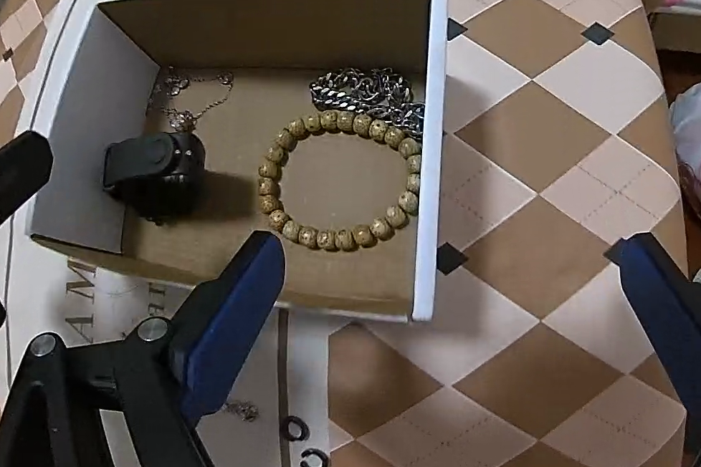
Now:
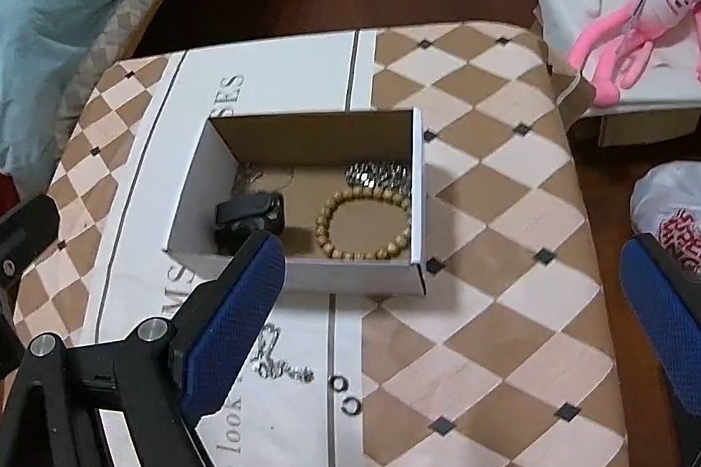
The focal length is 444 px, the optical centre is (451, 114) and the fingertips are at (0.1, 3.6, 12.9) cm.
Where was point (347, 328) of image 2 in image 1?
[306, 350]
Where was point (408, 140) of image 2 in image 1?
[422, 37]
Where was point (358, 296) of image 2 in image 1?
[324, 307]
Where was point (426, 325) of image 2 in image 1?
[431, 356]
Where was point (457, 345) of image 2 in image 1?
[475, 389]
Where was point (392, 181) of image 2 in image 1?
[387, 104]
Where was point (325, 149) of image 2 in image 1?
[287, 46]
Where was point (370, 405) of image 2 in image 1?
[341, 462]
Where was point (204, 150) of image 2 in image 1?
[91, 53]
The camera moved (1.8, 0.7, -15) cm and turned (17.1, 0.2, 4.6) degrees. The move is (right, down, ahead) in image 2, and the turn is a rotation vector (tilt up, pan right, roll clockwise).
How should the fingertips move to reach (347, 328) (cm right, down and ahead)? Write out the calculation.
In image 1: (306, 350)
Lens distortion: significant, but it mostly cancels in the depth
Corrected for the turn = (306, 350) rotated by (-17.1, -0.2, -4.6) degrees = (297, 575)
Parallax in y = 575 - 328 = 247 px
Pixels from centre = 575 - 114 = 461 px
Depth = (focal length * move down - pixels from centre * move ahead) / parallax = (444 * 0.7 - 461 * (-15)) / 247 = (310.8 - (-6915)) / 247 = 7225.8 / 247 = 29.3 cm
Right of the camera ≈ -7.7 cm
Down from the camera ≈ 15.8 cm
From the fingertips = (right, down, depth) - fingertips = (-7.7, 15.8, 29.3) - (0.1, 3.6, 12.9) = (-7.8, 12.2, 16.4) cm
Between the fingers? no
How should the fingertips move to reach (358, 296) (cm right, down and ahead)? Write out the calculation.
In image 1: (324, 307)
Lens distortion: significant, but it mostly cancels in the depth
Corrected for the turn = (324, 307) rotated by (-17.1, -0.2, -4.6) degrees = (321, 508)
Parallax in y = 508 - 296 = 212 px
Pixels from centre = 508 - 114 = 394 px
Depth = (focal length * move down - pixels from centre * move ahead) / parallax = (444 * 0.7 - 394 * (-15)) / 212 = (310.8 - (-5910)) / 212 = 6220.8 / 212 = 29.3 cm
Right of the camera ≈ -6.6 cm
Down from the camera ≈ 13.0 cm
From the fingertips = (right, down, depth) - fingertips = (-6.6, 13.0, 29.3) - (0.1, 3.6, 12.9) = (-6.7, 9.4, 16.4) cm
Between the fingers? no
